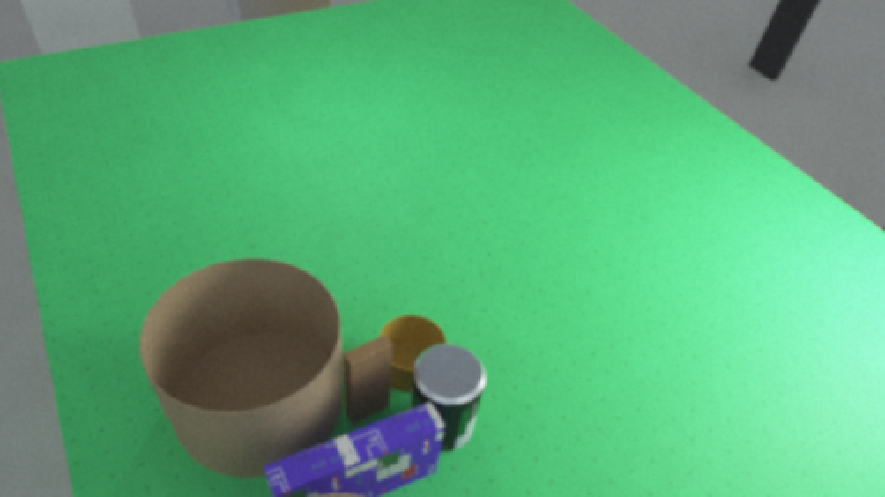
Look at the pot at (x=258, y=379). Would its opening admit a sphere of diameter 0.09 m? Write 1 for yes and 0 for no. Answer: 1
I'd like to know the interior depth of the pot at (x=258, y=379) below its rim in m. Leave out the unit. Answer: 0.13
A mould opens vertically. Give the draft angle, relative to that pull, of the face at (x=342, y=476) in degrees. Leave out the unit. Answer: 1
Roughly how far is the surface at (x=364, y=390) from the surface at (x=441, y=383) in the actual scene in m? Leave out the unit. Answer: 0.09
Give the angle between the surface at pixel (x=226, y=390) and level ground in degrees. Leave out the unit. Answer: 0
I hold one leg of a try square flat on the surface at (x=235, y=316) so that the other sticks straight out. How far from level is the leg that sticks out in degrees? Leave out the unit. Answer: 1
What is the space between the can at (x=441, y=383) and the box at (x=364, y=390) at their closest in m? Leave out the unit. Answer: 0.03
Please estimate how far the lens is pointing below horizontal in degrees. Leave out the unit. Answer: 44
